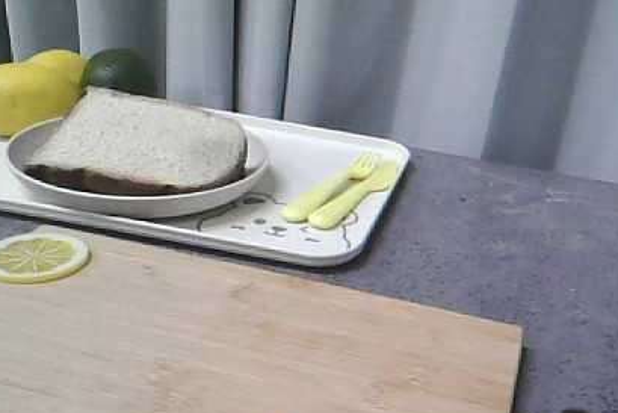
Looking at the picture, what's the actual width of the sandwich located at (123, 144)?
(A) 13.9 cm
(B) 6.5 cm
A
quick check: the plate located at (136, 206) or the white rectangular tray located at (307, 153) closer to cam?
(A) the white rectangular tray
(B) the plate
B
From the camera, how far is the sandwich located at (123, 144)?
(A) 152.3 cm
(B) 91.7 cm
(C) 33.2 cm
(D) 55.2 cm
D
